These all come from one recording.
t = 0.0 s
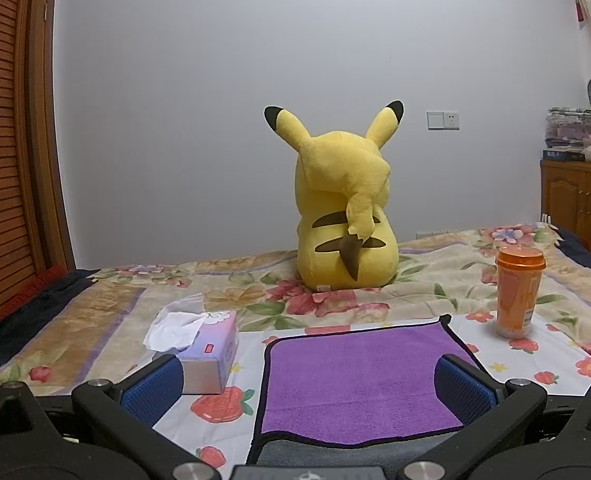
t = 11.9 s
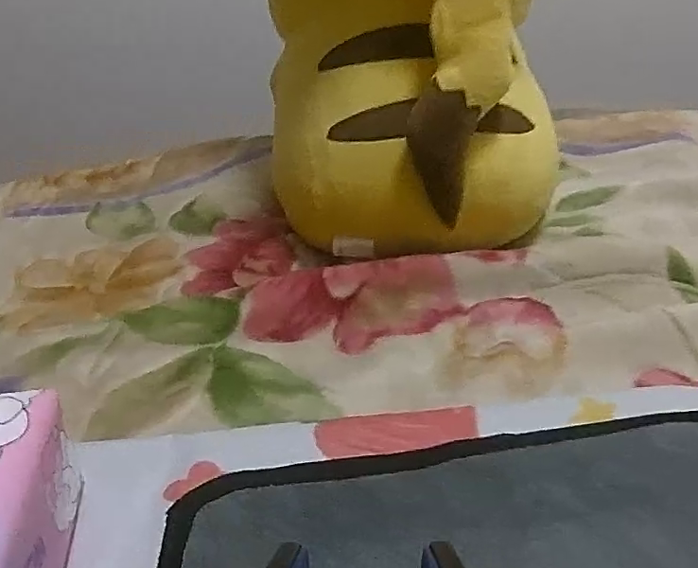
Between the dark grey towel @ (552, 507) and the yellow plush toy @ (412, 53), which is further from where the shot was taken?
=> The yellow plush toy
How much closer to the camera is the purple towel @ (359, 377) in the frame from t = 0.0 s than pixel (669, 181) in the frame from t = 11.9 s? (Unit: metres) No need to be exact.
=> 0.2 m
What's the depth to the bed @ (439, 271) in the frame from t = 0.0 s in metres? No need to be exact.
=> 0.9 m
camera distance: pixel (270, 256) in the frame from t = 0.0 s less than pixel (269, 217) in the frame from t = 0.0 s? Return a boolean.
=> True
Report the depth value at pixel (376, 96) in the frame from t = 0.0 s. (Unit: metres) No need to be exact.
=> 1.8 m
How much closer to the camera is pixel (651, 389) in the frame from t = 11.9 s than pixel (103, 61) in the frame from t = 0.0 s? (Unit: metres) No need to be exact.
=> 1.4 m
